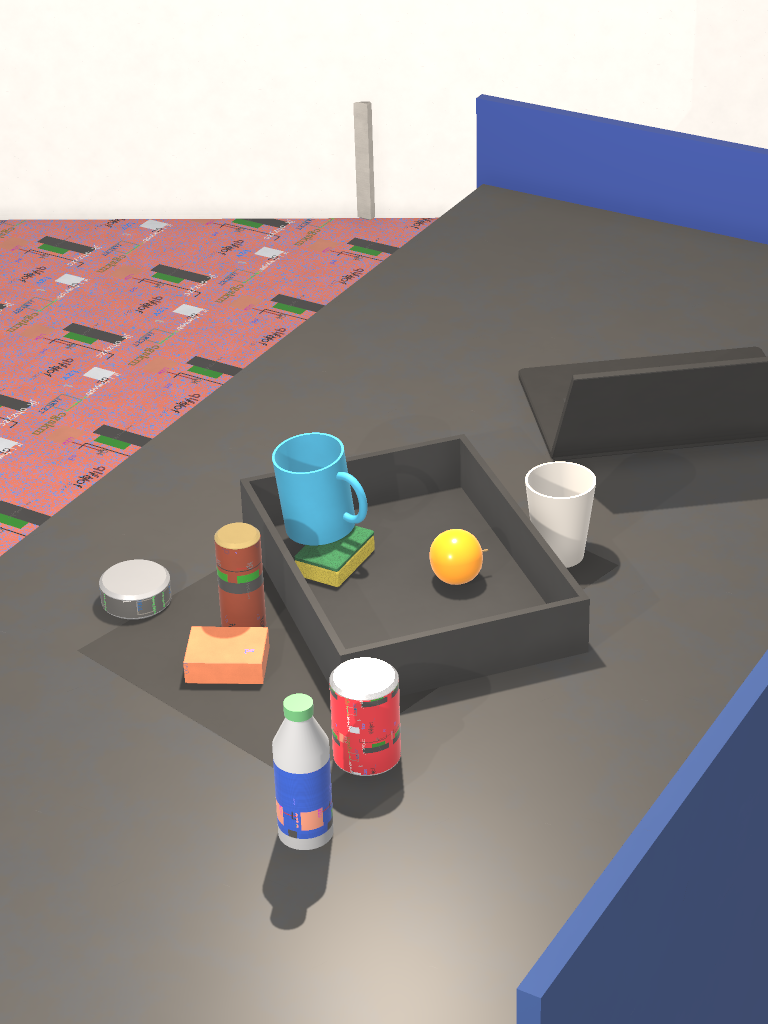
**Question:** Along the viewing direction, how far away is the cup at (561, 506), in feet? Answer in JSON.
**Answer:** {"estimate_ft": 8.7}

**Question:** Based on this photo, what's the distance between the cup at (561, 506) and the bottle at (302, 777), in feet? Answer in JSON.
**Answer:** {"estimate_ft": 1.9}

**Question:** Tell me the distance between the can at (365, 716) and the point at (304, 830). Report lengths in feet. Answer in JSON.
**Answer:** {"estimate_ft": 0.5}

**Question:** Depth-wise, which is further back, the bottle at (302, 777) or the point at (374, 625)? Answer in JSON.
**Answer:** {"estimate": "point at (374, 625)"}

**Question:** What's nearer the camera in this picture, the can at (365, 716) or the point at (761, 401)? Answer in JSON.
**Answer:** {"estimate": "can at (365, 716)"}

